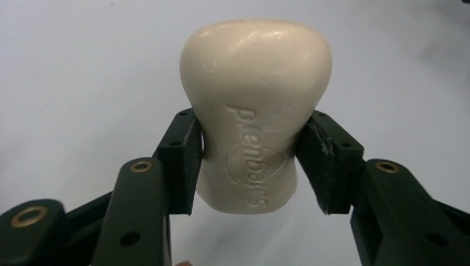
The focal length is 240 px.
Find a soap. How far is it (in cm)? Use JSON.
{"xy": [255, 62], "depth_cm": 7.7}
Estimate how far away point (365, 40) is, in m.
0.261
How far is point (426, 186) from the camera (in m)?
0.202
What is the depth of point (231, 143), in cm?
9.4
